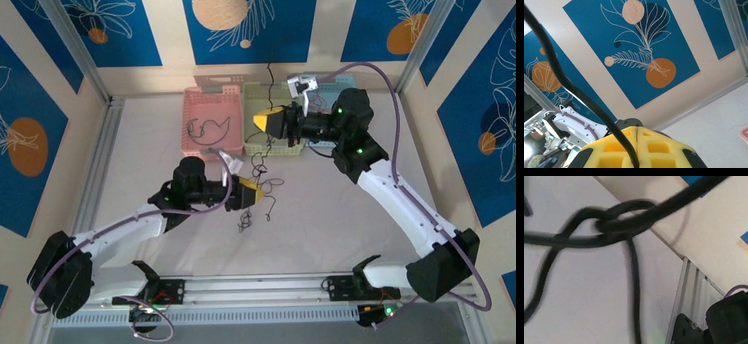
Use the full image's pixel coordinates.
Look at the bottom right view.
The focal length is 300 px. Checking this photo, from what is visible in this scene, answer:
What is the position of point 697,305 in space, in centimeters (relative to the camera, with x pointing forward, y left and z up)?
(62.2, -12.7, -9.4)

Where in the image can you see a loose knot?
(610, 223)

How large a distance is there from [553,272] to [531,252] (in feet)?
0.13

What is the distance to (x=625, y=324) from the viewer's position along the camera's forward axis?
1.438ft

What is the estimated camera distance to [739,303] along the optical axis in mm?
400

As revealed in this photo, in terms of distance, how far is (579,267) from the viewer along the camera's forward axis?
44.7 centimetres

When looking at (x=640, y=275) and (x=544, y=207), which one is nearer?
(x=544, y=207)

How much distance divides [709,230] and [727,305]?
31.3cm

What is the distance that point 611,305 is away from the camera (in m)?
0.44

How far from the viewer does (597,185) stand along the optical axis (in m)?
0.65

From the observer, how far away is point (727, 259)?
71.1 centimetres

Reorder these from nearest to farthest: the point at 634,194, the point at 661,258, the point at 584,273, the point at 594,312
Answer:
the point at 594,312 → the point at 584,273 → the point at 661,258 → the point at 634,194

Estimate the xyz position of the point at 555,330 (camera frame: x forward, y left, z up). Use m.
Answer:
(0.349, 0.095, -0.083)

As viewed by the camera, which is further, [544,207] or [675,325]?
[675,325]

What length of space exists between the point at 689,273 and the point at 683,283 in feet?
0.19

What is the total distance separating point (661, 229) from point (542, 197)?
30.6 cm

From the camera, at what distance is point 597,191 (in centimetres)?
63.1

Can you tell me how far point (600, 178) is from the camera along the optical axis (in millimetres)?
690
